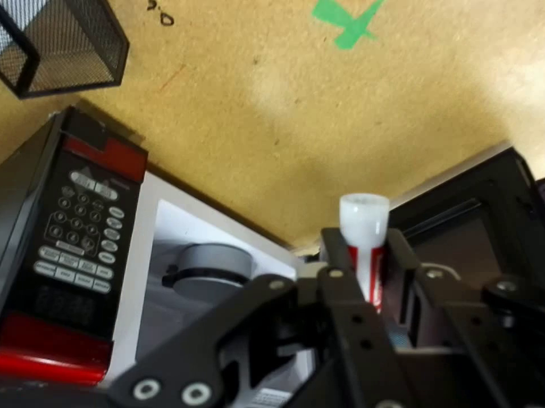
nearer item, the surface at <418, 194> vs the surface at <15, 63> - The surface at <15, 63>.
camera range to the surface at <49, 74> - 37.0 cm.
closer: the surface at <154, 317> or the surface at <368, 149> - The surface at <368, 149>.
camera depth of the surface at <406, 266> - 13.7 cm.
distance from camera to the surface at <241, 147> - 51.8 cm.
